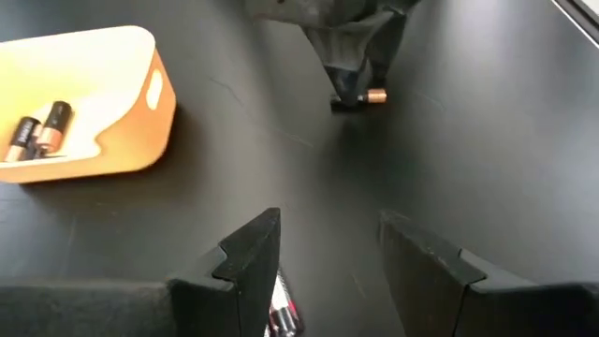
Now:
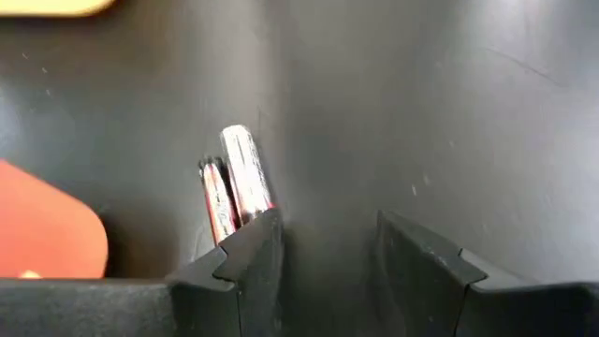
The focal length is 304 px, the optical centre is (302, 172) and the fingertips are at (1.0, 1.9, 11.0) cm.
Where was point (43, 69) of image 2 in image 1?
[113, 212]
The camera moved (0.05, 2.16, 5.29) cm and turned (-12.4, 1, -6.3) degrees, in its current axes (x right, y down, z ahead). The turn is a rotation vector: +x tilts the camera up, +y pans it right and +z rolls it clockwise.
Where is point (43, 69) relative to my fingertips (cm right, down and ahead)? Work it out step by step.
In image 1: (113, 212)
Lens distortion: small
With the camera's turn undone = (113, 212) rotated by (12.4, -1, 6.3) degrees = (105, 125)
Parallax in x = 105 - 43 = 62 px
Pixels from centre = 105 - 302 = -197 px
Depth = (focal length · move right - pixels from centre · move ahead) / parallax = (304 · 0.05 - (-197) · 5.29) / 62 = (15.2 - (-1042.13)) / 62 = 1057.33 / 62 = 17.1 cm
Right of the camera ≈ -14.8 cm
Down from the camera ≈ -5.9 cm
From the fingertips = (right, down, depth) - fingertips = (-14.8, -5.9, 17.1) - (1.0, 1.9, 11.0) = (-15.8, -7.8, 6.1) cm
If I closed now, would that point be between the fingertips? no
